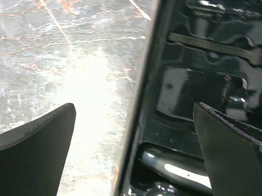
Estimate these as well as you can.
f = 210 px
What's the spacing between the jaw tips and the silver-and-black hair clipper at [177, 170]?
Roughly 8.0 cm
